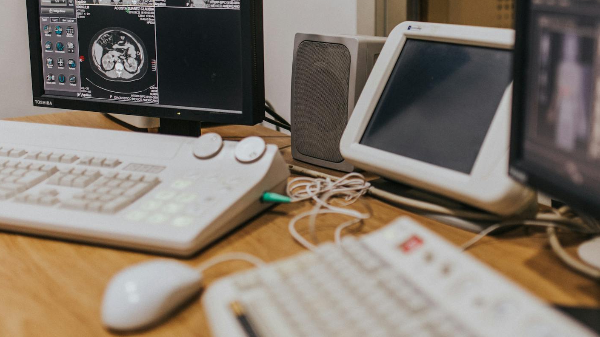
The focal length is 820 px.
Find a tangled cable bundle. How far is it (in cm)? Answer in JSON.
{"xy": [324, 203], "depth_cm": 102.9}
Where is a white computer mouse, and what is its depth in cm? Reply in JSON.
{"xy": [147, 293], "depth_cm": 78.9}
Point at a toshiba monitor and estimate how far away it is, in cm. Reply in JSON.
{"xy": [147, 4], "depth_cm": 118.1}
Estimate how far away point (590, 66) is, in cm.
75.7
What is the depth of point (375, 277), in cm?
76.1
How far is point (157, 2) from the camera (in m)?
1.174
